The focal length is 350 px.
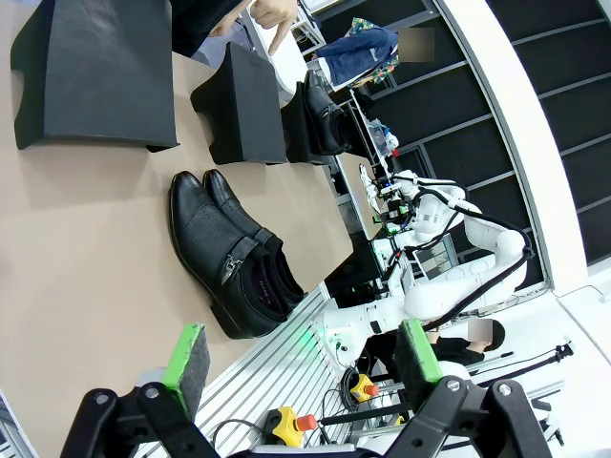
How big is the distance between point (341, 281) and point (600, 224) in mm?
4179

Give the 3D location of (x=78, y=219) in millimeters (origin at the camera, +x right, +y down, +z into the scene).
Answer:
(-258, -17, 336)

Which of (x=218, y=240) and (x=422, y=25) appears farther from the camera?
(x=422, y=25)

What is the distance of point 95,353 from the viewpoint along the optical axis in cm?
30.3

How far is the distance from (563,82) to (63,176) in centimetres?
526.9

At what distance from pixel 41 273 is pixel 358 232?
2030mm

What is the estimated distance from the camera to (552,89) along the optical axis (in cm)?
350.9

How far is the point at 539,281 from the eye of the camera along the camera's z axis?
4279mm

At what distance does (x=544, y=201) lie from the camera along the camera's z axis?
3883 mm

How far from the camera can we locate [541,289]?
420.4 cm

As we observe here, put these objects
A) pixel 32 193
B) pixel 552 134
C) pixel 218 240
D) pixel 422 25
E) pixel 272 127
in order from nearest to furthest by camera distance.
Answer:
pixel 32 193
pixel 218 240
pixel 272 127
pixel 552 134
pixel 422 25

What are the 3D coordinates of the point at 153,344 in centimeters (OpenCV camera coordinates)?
(-18.4, 13.4, 37.8)

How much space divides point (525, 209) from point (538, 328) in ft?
5.771

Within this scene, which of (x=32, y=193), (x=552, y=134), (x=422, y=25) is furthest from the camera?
(x=422, y=25)

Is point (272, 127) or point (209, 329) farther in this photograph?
point (272, 127)

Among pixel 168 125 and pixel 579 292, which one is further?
pixel 579 292

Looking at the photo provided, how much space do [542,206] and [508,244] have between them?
12.990 feet

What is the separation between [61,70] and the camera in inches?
10.61

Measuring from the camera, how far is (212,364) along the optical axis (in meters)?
0.454

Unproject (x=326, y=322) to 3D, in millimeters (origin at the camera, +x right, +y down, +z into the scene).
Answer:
(73, 290, 1122)

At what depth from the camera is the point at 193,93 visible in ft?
2.065

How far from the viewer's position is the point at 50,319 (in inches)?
10.56

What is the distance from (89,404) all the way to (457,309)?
40.29 inches
